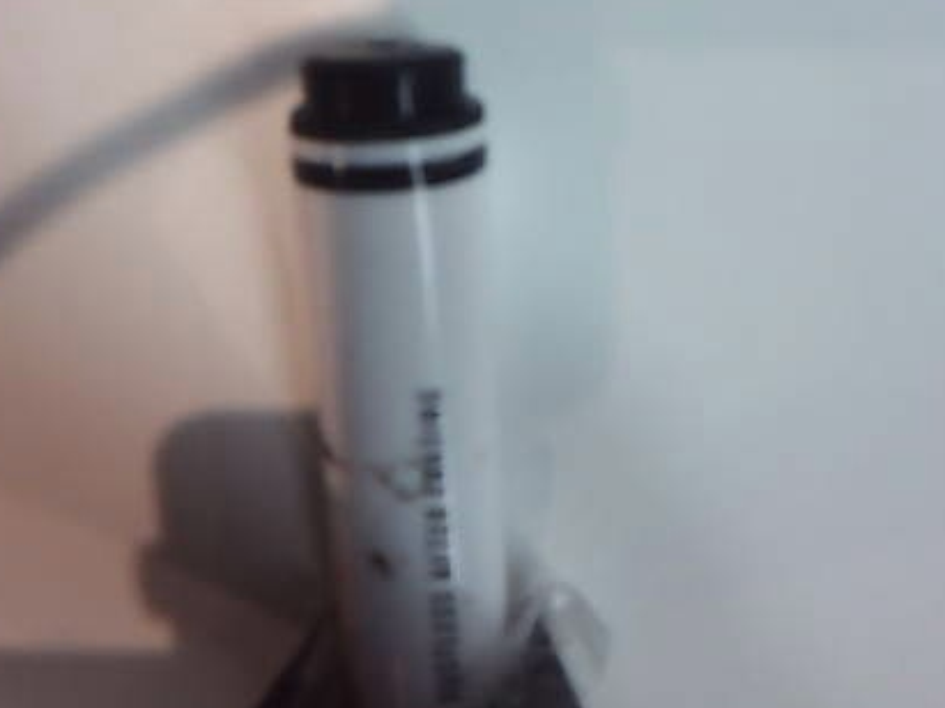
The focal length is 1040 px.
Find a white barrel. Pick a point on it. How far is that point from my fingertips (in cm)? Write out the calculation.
Where the fingertips would meet: pixel (435, 617), depth ≈ 9.6 cm
White barrel: pixel (394, 203), depth ≈ 7.4 cm
Ahead = object depth - fingertip depth = 7.4 - 9.6 = -2.2 cm
Right of the fingertips ≈ -0.1 cm
Down from the fingertips ≈ -3.8 cm
Total distance = √(ahead² + right² + down²) = √((-2.2)² + (-0.1)² + (-3.8)²) = 4.4 cm
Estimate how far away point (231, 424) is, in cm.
10.0
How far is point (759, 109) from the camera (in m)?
0.090
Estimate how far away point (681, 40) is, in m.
0.088
